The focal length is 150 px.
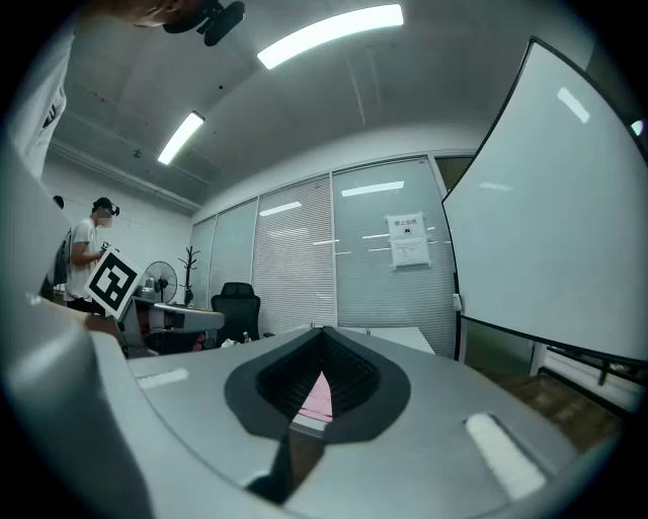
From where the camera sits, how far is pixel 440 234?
3.758 feet

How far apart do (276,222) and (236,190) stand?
4.173 ft

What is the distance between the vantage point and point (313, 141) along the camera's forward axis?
6.143 feet

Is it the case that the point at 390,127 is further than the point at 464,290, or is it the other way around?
the point at 390,127

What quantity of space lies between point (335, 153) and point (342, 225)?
97.3 centimetres

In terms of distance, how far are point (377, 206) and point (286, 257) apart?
1098 mm

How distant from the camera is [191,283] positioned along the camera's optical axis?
7.738ft

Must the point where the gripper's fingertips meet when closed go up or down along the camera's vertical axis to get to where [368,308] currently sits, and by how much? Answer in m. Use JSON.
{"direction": "down", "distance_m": 0.429}

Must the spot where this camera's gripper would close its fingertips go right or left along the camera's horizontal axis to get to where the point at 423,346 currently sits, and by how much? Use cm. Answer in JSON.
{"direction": "right", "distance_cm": 54.4}

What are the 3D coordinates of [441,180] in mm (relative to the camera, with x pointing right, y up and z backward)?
(1128, 699, -1183)

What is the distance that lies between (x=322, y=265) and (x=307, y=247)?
25.5cm

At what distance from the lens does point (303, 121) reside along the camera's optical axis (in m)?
2.023

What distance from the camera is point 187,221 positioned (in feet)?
9.072

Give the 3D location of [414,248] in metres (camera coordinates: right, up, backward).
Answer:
(0.768, 0.040, -1.200)

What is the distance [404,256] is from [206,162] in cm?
388.9

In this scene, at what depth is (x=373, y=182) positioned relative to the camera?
57.45 inches

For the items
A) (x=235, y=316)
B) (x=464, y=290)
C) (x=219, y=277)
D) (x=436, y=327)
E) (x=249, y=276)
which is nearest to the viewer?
(x=464, y=290)

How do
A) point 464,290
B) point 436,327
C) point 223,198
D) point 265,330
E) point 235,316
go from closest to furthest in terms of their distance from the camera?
point 464,290
point 436,327
point 235,316
point 265,330
point 223,198

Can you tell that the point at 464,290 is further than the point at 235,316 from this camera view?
No

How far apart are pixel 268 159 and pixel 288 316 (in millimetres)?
2308

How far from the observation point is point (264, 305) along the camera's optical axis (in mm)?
1670

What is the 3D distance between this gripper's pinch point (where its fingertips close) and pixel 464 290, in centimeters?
120.7

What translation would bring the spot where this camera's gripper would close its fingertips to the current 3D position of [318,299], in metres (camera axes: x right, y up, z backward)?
(-0.054, -0.392, -1.338)

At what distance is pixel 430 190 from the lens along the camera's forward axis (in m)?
1.232

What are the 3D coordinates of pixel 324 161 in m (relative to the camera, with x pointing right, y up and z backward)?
(-0.003, 1.132, -1.725)

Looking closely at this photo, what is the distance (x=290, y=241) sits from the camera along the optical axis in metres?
1.693

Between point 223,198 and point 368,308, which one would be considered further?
point 223,198
